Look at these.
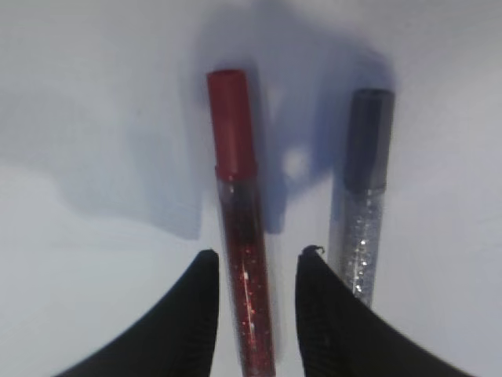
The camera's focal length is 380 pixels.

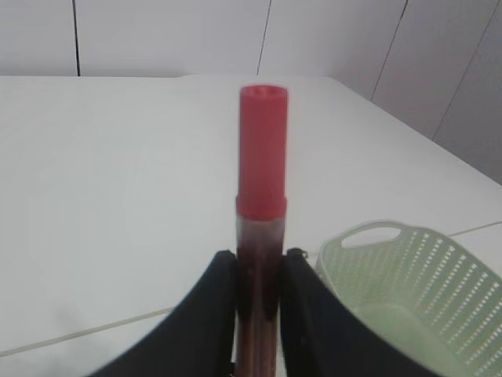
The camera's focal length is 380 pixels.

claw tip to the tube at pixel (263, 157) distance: 4.4 cm
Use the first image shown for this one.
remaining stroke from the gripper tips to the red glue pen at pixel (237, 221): 1.4 cm
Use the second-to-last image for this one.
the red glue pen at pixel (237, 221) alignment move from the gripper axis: left 0.7 cm and up 1.3 cm
